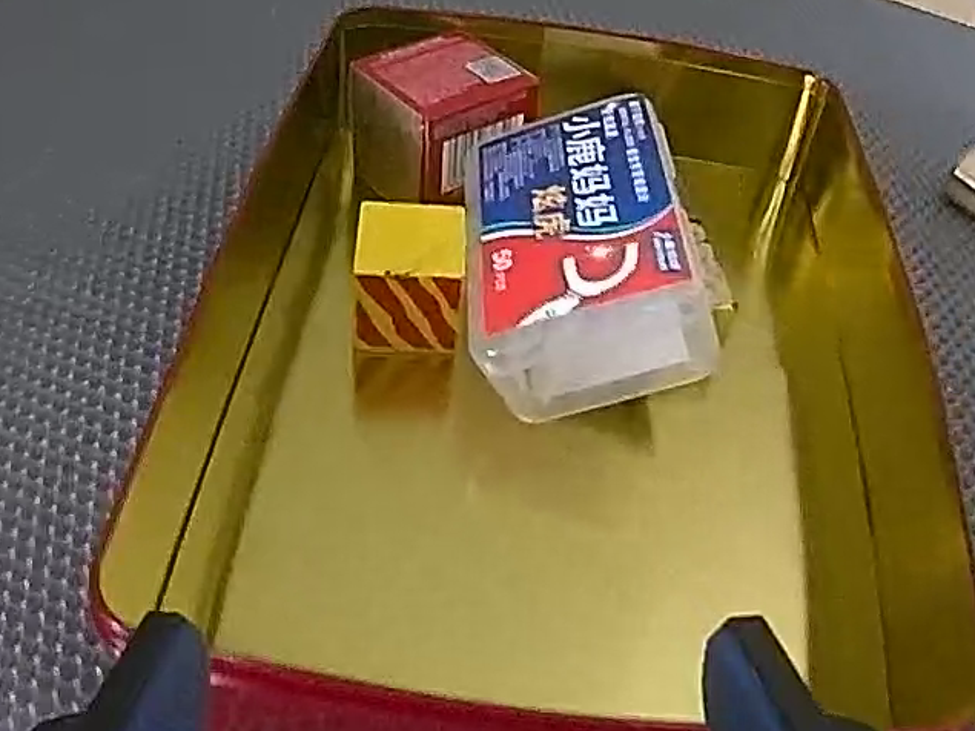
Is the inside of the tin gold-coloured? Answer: Yes, it is gold.
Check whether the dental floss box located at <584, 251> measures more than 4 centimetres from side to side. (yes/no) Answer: Yes.
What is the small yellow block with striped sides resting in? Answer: The striped block is in the open metal tin.
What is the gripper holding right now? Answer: Nothing; its fingers are apart and empty.
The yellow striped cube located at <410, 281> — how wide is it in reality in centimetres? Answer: ~3.1 centimetres.
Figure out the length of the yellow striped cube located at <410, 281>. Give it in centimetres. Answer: ~4.6 centimetres.
